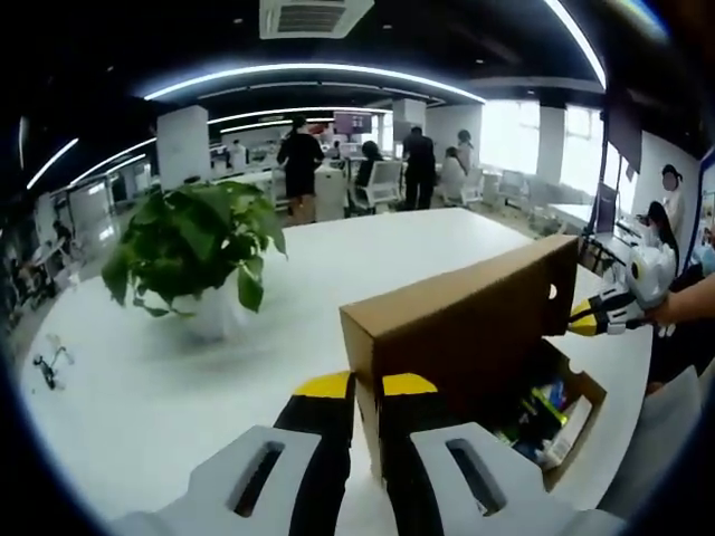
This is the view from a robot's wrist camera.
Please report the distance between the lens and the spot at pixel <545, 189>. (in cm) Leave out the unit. 350.2
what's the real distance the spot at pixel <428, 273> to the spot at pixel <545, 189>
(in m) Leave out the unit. 4.704
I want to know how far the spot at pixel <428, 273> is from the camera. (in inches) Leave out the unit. 24.3
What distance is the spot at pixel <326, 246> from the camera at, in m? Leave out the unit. 0.763
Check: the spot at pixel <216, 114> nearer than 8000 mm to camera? Yes.
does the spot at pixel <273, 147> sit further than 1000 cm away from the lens No.
